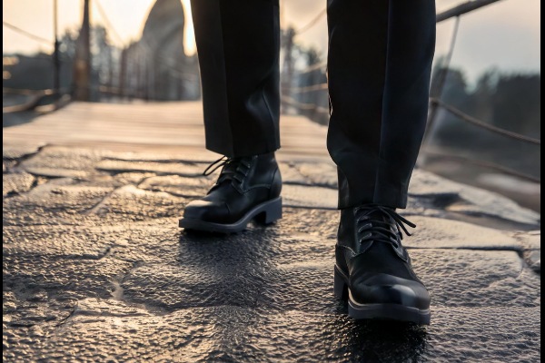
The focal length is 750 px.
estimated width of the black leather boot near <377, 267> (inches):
4.3
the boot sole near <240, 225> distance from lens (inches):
53.4
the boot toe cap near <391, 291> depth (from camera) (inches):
38.7
